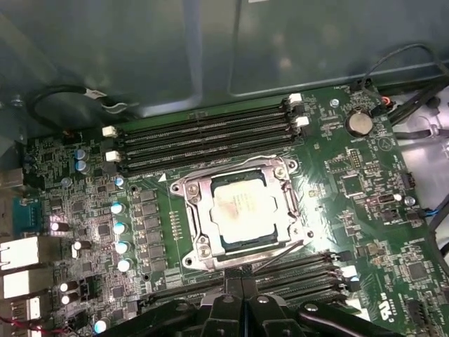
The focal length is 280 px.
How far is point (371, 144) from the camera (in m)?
0.23
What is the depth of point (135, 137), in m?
0.22
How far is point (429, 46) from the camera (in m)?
0.22
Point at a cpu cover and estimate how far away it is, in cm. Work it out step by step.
Position in the image: (193, 214)
Endpoints: (189, 223), (297, 200)
Size in pixels = sqrt((297 - 189)^2 + (223 - 200)^2) = 110 px
Actual size ≈ 8.4 cm
Distance from the camera = focal length * actual size / size in pixels = 280 * 8.4 / 110 = 21.4 cm
